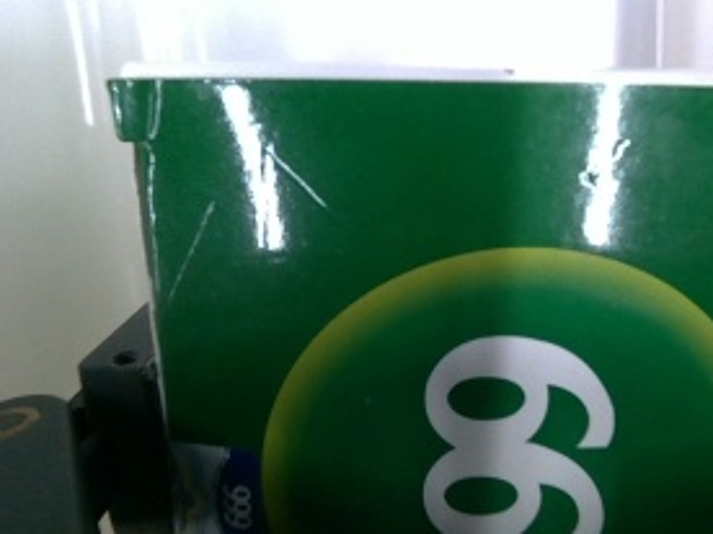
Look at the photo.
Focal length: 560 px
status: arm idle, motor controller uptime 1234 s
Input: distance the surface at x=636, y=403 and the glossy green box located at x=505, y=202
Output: ~2.9cm
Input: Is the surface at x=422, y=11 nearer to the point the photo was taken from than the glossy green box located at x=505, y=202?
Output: No
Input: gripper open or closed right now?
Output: I can't tell, since only a dark part at the lower left is in view.
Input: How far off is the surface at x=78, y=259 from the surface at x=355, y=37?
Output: ~10.5cm
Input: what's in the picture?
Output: A close-up of a glossy green box-like object with a yellow-edged circle and white digits turned sideways, with dark gripper hardware at the lower left and a pale background.
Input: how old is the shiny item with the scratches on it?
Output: Can't tell from a photo.
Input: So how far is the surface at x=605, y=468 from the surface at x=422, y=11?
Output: ~14.5cm
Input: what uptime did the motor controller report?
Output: It reported an uptime of 1234 s.
